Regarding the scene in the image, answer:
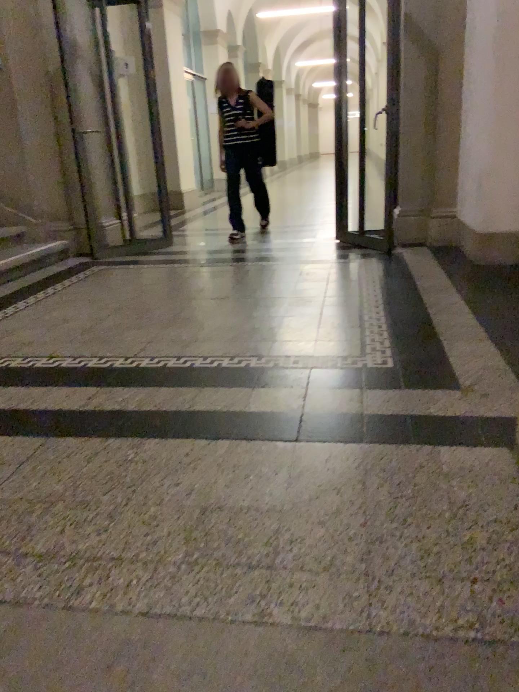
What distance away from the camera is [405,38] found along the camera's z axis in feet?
14.2

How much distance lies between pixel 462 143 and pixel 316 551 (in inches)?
137

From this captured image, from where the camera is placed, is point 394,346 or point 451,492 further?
point 394,346

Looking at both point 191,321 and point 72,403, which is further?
point 191,321

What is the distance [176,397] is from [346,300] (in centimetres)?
142

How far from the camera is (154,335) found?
9.30 ft

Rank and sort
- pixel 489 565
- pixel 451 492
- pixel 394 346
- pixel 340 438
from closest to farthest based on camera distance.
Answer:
pixel 489 565 < pixel 451 492 < pixel 340 438 < pixel 394 346

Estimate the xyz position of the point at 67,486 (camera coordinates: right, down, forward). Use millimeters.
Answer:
(-517, 402, 1562)

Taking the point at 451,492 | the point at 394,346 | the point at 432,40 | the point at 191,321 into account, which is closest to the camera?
the point at 451,492

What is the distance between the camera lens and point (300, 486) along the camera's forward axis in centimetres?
150

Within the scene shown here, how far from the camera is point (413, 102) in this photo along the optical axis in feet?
14.8

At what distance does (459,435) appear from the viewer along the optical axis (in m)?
1.71

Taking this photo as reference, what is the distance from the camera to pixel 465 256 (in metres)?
4.06

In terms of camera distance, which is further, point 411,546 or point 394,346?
point 394,346

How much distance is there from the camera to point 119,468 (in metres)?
1.64

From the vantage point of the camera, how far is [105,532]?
136cm

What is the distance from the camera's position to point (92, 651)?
1.05 m

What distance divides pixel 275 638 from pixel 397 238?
4.12 m

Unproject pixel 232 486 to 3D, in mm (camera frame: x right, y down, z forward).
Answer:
(-68, 389, 1511)

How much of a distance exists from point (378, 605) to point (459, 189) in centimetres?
364

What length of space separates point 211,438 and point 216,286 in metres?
2.05

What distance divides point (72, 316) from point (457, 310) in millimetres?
2098

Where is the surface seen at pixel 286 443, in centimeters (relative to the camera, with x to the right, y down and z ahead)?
(8, 31, 173)
